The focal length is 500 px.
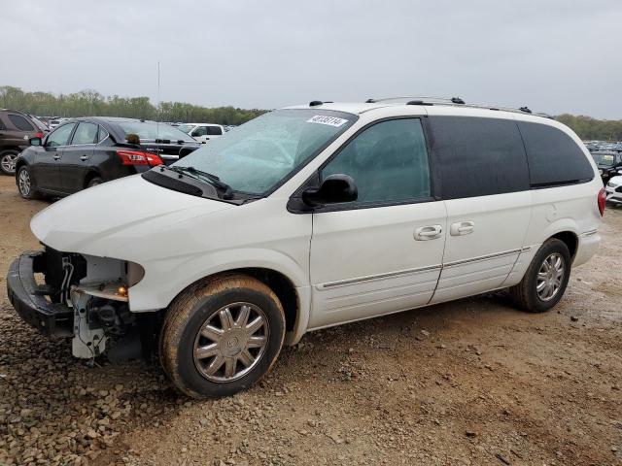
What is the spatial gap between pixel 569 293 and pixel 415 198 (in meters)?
3.05

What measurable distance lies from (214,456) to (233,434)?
0.61ft

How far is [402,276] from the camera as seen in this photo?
11.3 ft

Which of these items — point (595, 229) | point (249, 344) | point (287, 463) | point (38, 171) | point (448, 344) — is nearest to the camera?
point (287, 463)

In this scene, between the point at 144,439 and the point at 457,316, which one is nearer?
the point at 144,439

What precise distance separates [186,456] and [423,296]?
1.98 m

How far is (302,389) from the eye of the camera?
3143 mm

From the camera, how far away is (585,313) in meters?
4.88

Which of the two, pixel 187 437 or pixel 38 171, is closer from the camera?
pixel 187 437

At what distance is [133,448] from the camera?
2498 millimetres

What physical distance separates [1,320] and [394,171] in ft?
10.1

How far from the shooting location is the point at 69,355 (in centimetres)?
330

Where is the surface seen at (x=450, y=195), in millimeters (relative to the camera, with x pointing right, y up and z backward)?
(996, 267, -3598)

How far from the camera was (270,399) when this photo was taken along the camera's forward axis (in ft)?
9.86

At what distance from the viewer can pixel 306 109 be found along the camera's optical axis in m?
3.78

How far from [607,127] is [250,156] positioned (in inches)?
2896

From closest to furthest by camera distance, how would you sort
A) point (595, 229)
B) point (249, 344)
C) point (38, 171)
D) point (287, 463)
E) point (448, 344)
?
1. point (287, 463)
2. point (249, 344)
3. point (448, 344)
4. point (595, 229)
5. point (38, 171)

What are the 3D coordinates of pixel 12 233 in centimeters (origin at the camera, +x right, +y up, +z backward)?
(-389, -1, -655)

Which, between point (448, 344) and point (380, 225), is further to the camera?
point (448, 344)

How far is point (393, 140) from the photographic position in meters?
3.44

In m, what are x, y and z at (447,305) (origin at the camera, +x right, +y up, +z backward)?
(1.29, -0.69, -4.77)

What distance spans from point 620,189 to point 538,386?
42.4ft

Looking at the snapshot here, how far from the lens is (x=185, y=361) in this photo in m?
2.72
